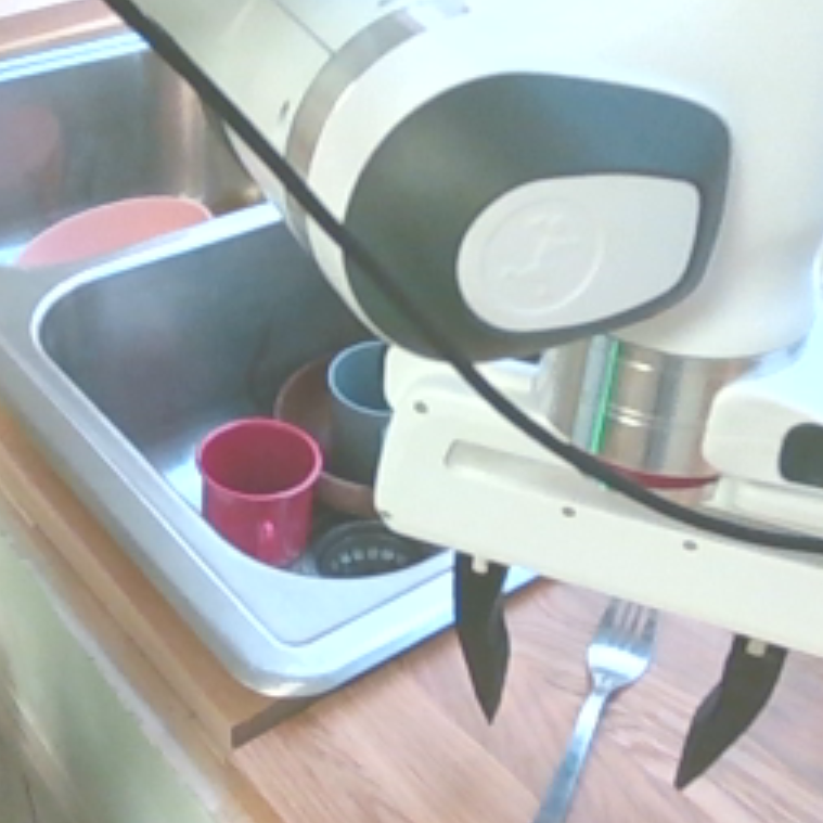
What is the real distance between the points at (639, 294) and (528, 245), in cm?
3.9
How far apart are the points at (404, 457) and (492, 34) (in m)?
0.196
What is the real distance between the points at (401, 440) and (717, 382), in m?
0.130
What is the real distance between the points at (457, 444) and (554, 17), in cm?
18.7
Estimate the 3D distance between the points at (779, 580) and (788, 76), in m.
0.185
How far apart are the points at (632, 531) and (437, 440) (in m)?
0.078
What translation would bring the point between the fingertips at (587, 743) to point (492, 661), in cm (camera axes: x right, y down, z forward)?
-4.3, -3.8, -1.5
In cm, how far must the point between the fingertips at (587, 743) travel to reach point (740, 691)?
8.5
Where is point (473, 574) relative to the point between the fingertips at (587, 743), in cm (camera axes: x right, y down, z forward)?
-5.3, -7.7, -3.4
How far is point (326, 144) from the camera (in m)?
0.341
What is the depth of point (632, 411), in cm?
40.5
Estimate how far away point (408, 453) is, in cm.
48.6
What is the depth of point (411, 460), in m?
0.487
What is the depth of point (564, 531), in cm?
47.2
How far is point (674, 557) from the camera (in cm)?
45.7
